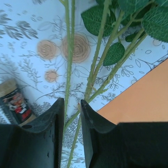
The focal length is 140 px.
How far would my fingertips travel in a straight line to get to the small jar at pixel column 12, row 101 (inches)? 4.1
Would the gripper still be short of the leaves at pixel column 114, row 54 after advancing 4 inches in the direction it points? no
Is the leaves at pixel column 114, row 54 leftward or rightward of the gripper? right
